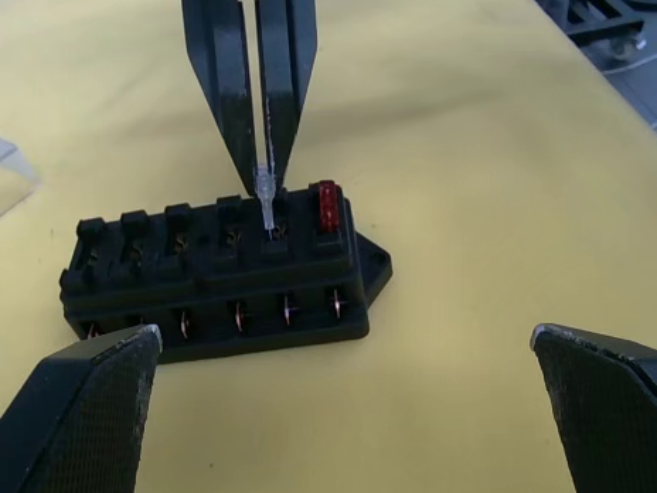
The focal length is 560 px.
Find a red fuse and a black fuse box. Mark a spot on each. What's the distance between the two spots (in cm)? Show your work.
Red fuse: pixel (330, 221), depth ≈ 15.6 cm
Black fuse box: pixel (227, 289), depth ≈ 16.0 cm
Gap across the image ≈ 3.5 cm
Depth gap = 16.0 − 15.6 = 0.4 cm
Total distance = √(gap across the image² + depth gap²) = √(3.5² + 0.4²) = 3.5 cm
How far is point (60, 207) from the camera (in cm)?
23.2
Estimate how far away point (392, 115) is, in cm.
23.1
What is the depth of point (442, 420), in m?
0.140
